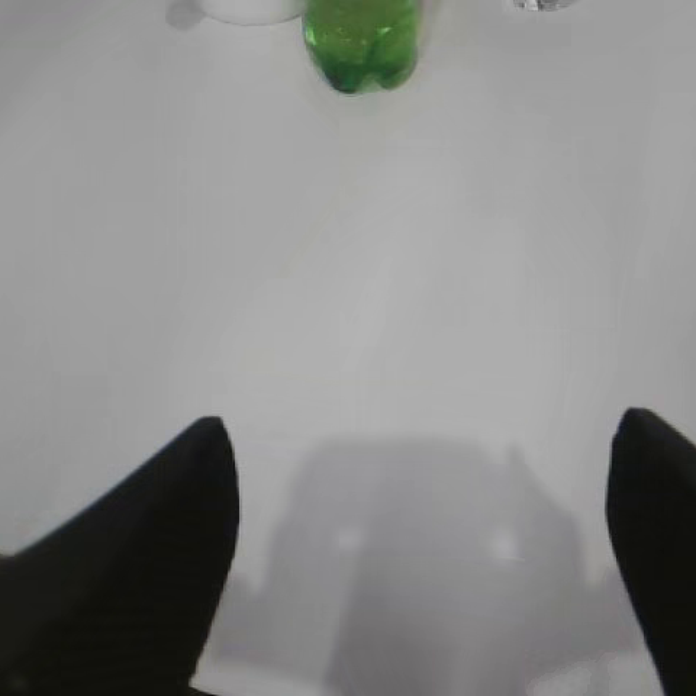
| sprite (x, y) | [355, 35] |
